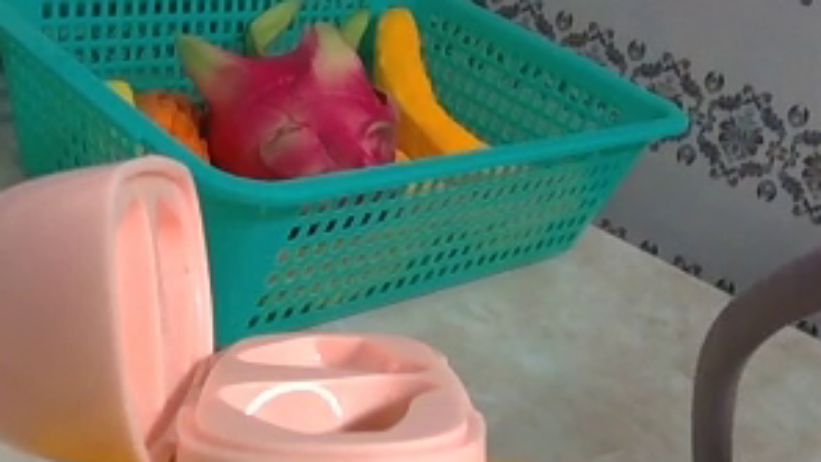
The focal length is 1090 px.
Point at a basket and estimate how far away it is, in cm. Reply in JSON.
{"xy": [338, 244], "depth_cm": 49.4}
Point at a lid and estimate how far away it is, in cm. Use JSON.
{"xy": [76, 300], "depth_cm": 7.1}
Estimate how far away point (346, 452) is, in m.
0.06
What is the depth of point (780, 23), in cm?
71.1
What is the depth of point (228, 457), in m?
0.06
